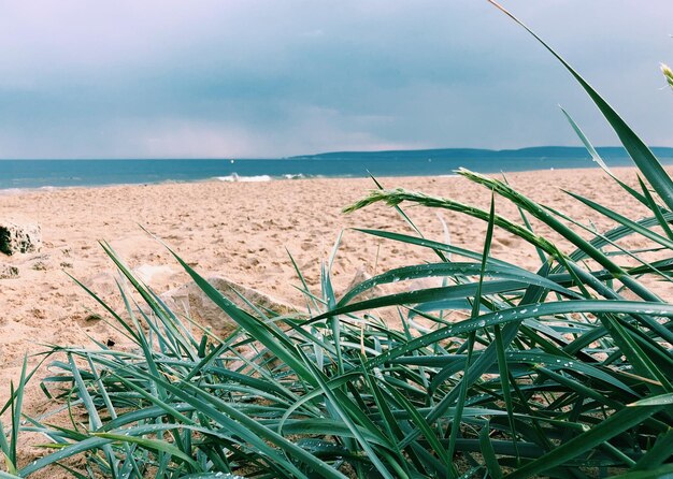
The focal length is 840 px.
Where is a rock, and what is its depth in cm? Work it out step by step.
Location: (214, 313)
Endpoints: (161, 298), (299, 309)
Size in pixels = sqrt((299 - 161)**2 + (309 - 298)**2) = 138 px
Actual size ~ 58.0 cm
Depth = focal length * actual size / size in pixels = 840 * 58.0 / 138 = 353.0 cm
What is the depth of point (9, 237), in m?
4.44
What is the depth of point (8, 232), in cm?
443.5
